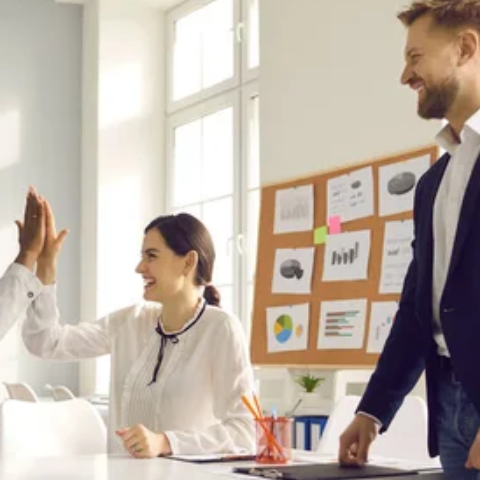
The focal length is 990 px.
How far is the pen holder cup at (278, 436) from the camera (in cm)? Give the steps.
Endpoints: (270, 415), (270, 463)
True size ≈ 9.5 cm
Size in pixels = 463 − 415 = 48 px
Depth = focal length × true size / size in pixels = 990 × 9.5 / 48 = 195.9 cm
